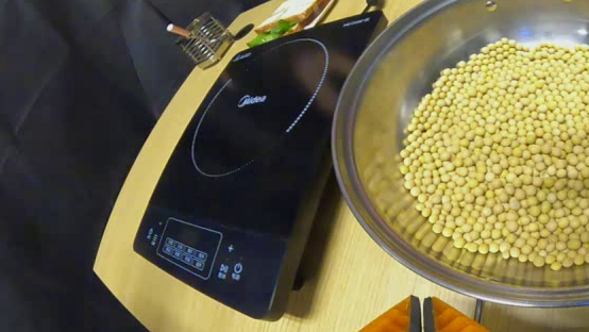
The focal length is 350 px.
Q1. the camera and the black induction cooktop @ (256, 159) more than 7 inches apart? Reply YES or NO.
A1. YES.

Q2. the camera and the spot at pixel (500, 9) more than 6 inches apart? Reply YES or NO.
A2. YES.

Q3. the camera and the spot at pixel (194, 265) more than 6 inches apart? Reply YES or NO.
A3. YES.

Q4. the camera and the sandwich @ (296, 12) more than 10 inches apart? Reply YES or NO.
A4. YES.

